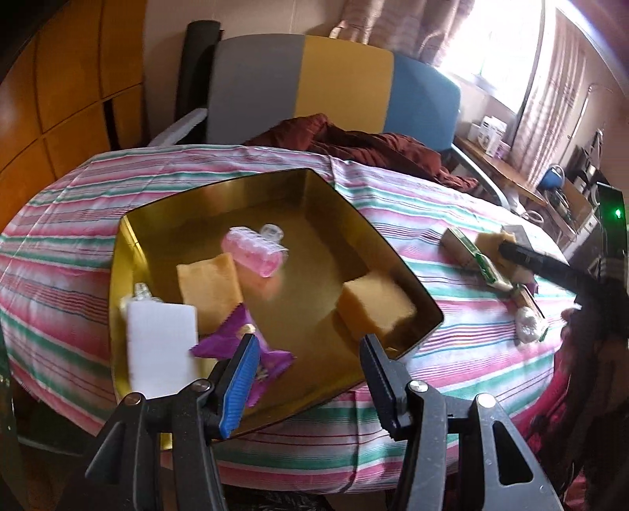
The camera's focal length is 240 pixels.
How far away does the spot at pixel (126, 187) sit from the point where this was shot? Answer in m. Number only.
0.355
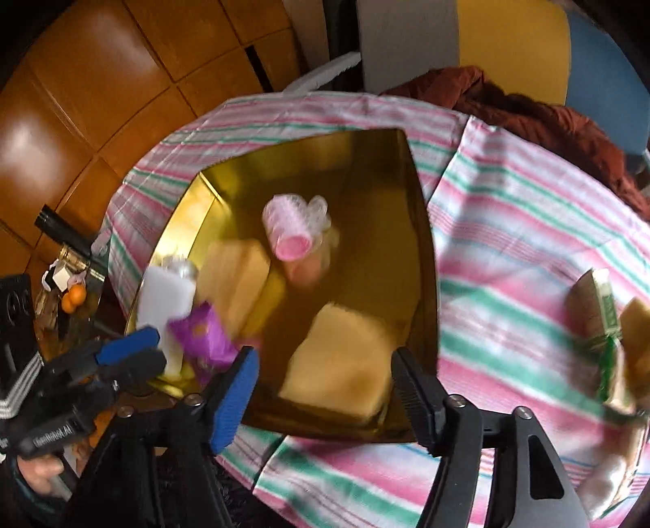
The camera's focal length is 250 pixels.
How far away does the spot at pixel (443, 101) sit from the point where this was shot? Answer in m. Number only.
0.355
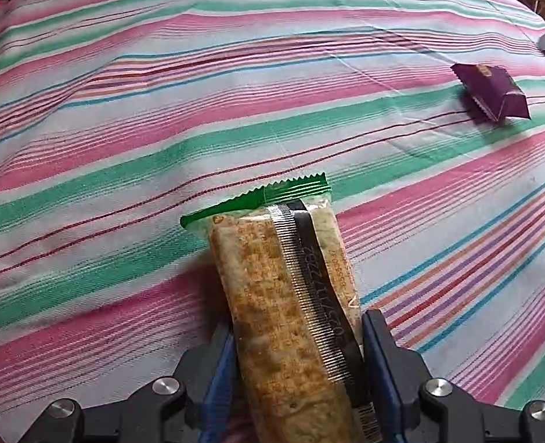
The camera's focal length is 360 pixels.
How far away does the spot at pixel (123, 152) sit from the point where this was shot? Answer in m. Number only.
0.157
